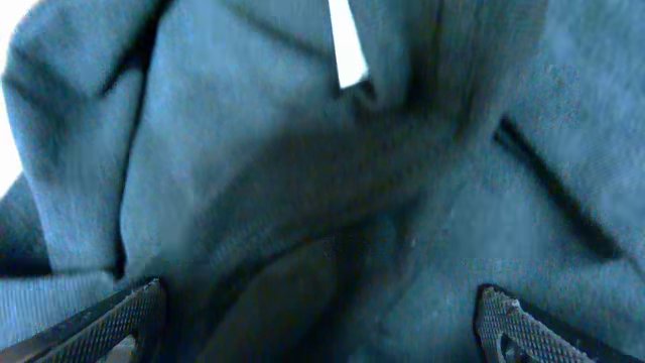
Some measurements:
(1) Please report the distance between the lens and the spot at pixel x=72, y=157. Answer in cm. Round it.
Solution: 11 centimeters
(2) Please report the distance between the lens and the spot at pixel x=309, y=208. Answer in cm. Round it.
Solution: 10 centimeters
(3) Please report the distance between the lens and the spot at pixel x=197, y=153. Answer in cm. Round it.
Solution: 11 centimeters
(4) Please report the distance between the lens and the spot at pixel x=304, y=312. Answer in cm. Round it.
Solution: 10 centimeters
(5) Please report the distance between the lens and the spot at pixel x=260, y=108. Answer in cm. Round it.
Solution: 11 centimeters
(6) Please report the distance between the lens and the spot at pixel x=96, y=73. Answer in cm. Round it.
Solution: 11 centimeters
